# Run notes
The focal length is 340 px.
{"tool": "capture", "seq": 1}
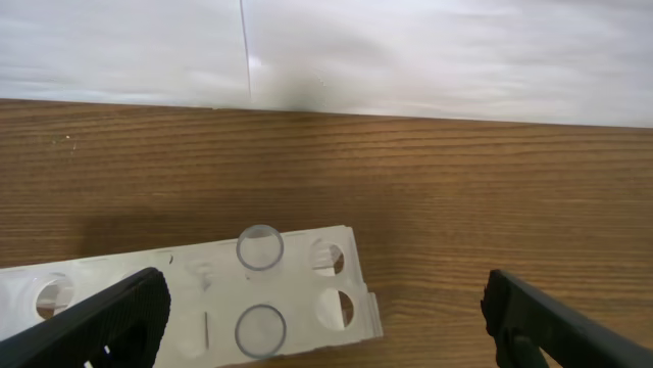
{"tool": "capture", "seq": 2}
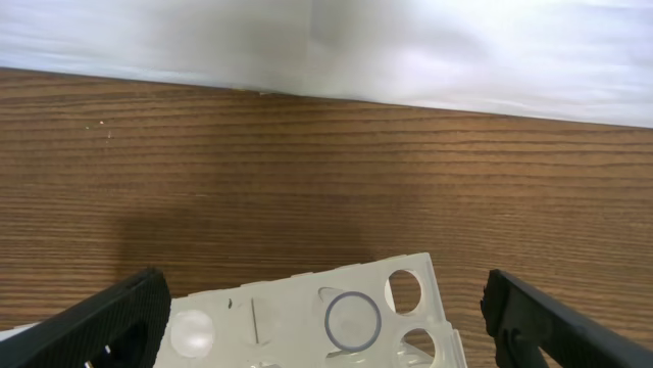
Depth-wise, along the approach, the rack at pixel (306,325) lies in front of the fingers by 0.8 inches.
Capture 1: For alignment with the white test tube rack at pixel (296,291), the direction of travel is left.
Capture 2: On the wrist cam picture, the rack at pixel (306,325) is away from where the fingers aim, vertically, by 1.6 inches down.
